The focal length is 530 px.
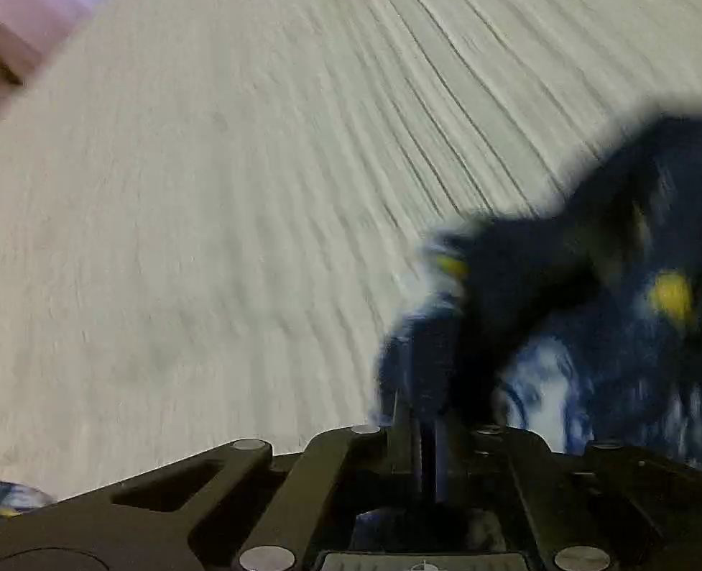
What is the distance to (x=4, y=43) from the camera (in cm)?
145.5

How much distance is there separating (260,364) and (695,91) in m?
0.31

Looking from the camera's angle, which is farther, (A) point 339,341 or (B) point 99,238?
(B) point 99,238

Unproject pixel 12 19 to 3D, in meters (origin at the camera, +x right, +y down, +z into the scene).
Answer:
(-1.172, -0.877, 1.406)

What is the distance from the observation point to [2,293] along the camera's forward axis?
0.62m

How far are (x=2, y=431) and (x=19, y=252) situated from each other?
0.857 ft

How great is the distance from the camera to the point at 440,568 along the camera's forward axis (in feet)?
0.19

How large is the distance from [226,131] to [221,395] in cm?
24.9

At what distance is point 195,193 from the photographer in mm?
452

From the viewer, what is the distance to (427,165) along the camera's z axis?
0.33m

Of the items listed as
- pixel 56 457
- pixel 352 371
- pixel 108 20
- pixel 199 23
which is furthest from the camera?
pixel 108 20

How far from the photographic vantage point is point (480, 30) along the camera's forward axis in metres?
0.36

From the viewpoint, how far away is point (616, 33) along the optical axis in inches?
11.74

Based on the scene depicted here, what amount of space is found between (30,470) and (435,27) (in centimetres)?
53.0

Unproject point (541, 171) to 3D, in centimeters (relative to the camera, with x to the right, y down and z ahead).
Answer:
(10.5, -6.4, 28.5)

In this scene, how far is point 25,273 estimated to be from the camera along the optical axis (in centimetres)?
59.9

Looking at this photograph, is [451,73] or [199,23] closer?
[451,73]

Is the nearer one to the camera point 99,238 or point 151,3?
point 99,238

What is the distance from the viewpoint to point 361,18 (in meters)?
0.45

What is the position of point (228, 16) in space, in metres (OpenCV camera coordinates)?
(-0.160, -0.330, 0.601)

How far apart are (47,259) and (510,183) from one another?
534 mm

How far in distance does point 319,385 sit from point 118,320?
229 millimetres

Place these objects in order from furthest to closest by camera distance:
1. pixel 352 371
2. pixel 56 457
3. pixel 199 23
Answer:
pixel 199 23, pixel 56 457, pixel 352 371
